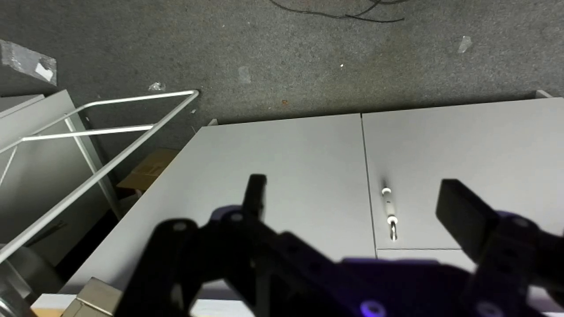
I need to know: is the surface at (487, 164) nearer the camera than the surface at (514, 241) is?
No.

Along the viewing direction, how far away is the surface at (147, 66)? Use a full sentence.
The depth of the surface at (147, 66) is 1271 millimetres.

How do the surface at (352, 90) and the surface at (380, 246) compare, which is closer to the camera? Use a full sentence.
In the comparison between the surface at (352, 90) and the surface at (380, 246), the closer to the camera is the surface at (380, 246).

what depth is the surface at (384, 27) at
Use a full sentence.
In camera coordinates, the surface at (384, 27) has a depth of 1066 millimetres.

